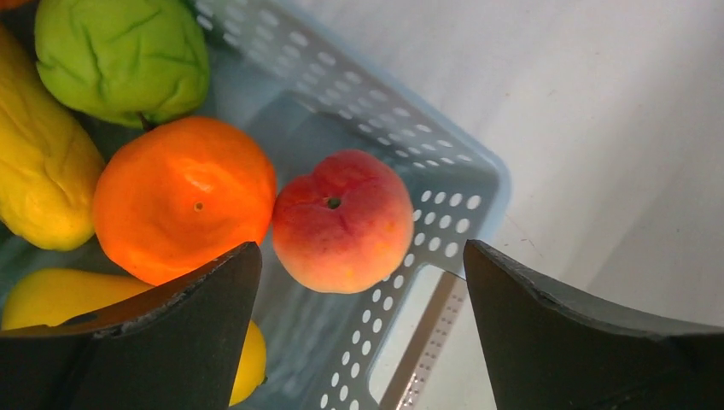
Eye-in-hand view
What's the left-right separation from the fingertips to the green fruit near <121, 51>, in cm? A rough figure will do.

10 cm left

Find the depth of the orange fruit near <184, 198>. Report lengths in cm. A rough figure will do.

16 cm

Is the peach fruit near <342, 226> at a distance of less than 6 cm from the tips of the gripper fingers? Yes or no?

Yes

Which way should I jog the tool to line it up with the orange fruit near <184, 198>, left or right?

Left

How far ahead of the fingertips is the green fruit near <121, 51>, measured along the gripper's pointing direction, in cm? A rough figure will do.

6 cm

